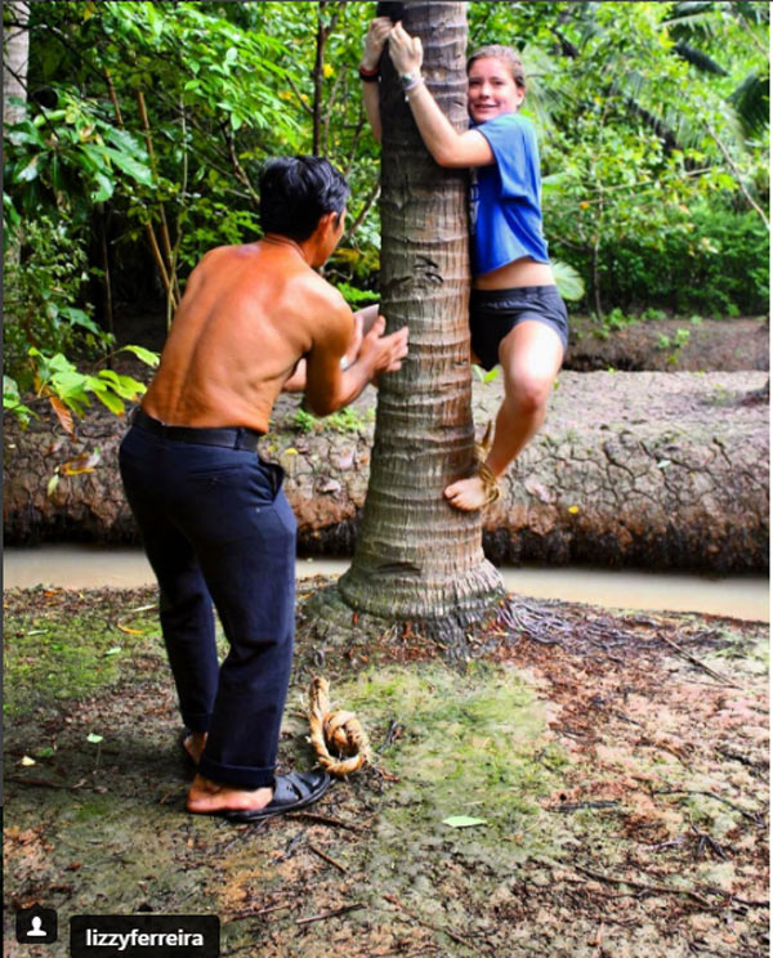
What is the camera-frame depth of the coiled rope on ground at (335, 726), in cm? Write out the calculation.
Edge pixels: (316, 675), (348, 775)
Physical size across the line of sight: about 36.4 cm
Size in the image = sqrt((348 - 316)^2 + (775 - 675)^2) = 105 px
Focal length: about 950 px
Depth = focal length * physical size / size in the image = 950 * 36.4 / 105 = 329.3 cm
